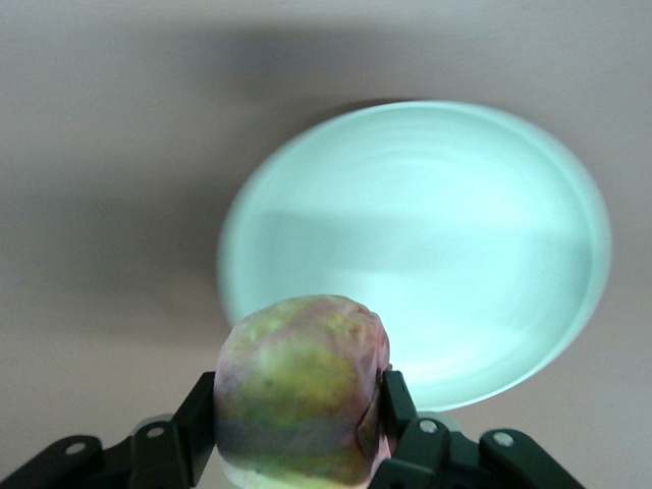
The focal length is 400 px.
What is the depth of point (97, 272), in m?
0.285
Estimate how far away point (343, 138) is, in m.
0.216
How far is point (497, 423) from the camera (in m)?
0.333
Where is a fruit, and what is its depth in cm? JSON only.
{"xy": [302, 364], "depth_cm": 12.5}
